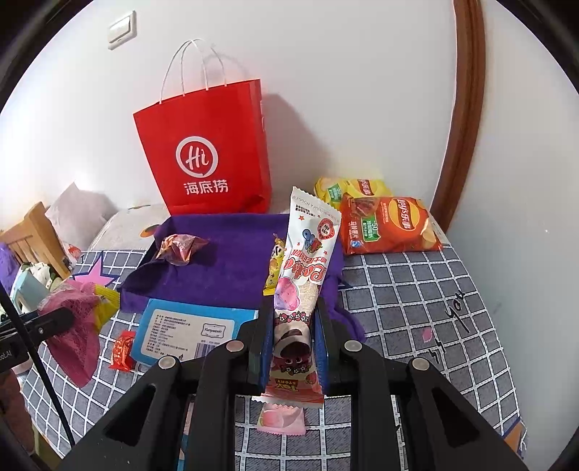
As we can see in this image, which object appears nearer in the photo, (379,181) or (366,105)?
(366,105)

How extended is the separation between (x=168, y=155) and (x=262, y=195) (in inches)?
7.77

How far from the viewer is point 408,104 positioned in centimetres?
37.5

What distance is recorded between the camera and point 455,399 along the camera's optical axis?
0.043 metres

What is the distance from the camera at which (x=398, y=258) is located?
0.356m

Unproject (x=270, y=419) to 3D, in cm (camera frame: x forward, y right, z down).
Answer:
(18.1, -2.5, 18.0)

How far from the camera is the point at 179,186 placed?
387 millimetres

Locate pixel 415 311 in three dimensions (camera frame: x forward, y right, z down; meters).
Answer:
(0.282, 0.178, 0.094)

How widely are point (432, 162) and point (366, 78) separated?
27.8 cm

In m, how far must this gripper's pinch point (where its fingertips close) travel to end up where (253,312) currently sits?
0.121

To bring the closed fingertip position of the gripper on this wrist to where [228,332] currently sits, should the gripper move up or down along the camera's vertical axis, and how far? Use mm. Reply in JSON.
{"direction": "down", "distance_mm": 54}

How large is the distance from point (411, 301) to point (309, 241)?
257 mm

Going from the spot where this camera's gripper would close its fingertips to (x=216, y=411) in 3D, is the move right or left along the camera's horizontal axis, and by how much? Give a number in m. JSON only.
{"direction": "left", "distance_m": 0.022}

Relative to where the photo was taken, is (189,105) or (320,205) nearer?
(320,205)

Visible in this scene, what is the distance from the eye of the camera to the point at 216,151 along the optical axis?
33.6 cm

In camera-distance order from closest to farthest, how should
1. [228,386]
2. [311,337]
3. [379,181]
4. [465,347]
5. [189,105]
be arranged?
1. [228,386]
2. [311,337]
3. [465,347]
4. [189,105]
5. [379,181]

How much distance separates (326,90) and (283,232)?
305 millimetres

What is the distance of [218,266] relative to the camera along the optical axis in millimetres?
358

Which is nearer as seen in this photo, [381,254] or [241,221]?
[381,254]

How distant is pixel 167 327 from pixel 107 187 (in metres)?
0.561

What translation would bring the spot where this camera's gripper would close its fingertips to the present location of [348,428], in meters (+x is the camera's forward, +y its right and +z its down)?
(0.050, 0.059, 0.163)

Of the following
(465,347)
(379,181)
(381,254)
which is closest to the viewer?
(465,347)

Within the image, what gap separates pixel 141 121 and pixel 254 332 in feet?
1.337

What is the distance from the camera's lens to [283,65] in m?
0.330

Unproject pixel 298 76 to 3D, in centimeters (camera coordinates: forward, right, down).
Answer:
(34.8, 0.7, -33.6)

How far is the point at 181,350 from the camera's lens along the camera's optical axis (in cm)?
19.9

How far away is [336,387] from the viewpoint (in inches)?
2.52
